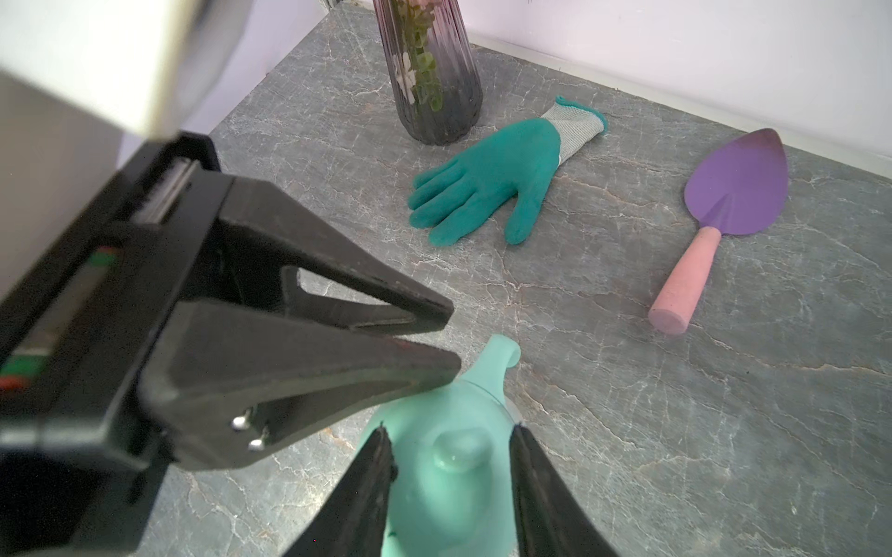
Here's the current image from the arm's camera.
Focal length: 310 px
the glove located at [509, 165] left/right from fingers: Right: 6 centimetres.
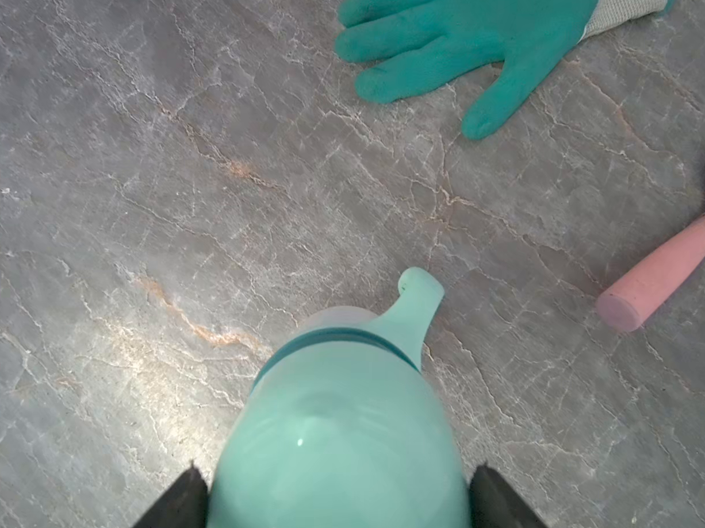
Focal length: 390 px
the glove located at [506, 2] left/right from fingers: Right: 11 centimetres.
